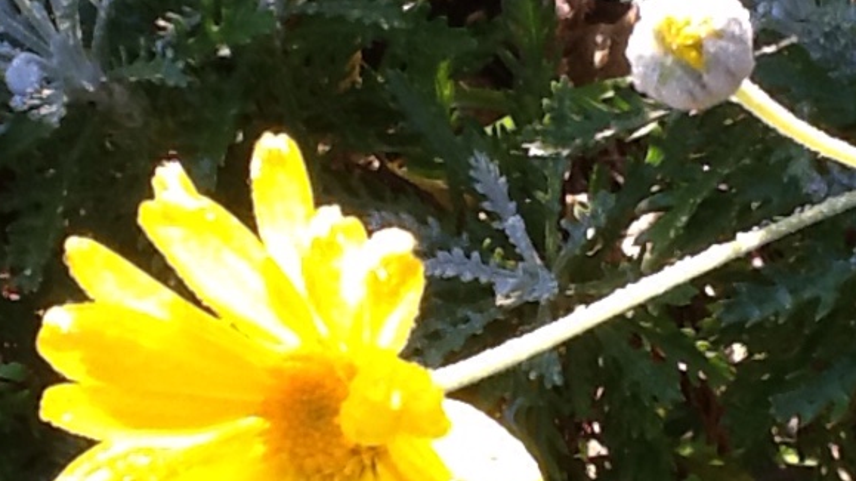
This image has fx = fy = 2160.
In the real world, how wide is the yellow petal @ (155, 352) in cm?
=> 0.7 cm.
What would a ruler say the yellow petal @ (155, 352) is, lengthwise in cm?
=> 2.2 cm.
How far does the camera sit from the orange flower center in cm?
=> 20.9 cm.
